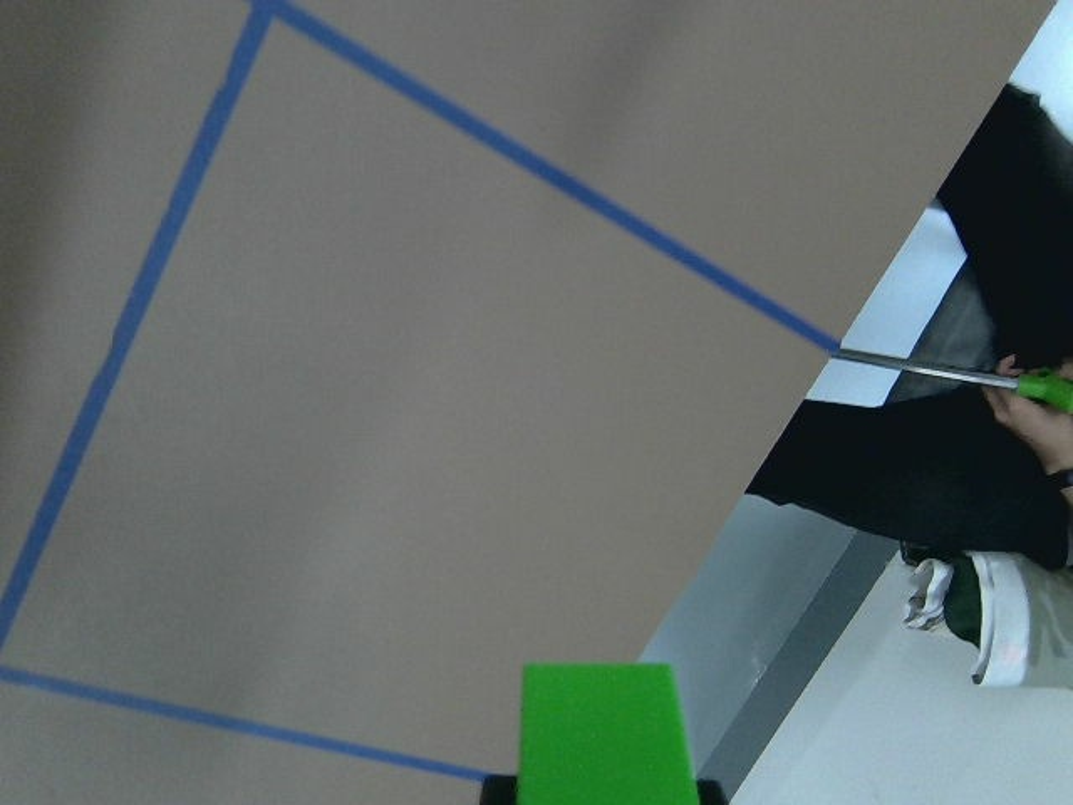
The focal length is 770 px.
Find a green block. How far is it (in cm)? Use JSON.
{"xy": [606, 742], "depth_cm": 14.1}
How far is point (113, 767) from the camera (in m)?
0.490
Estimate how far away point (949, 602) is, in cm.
109.5
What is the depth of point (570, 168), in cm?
43.4
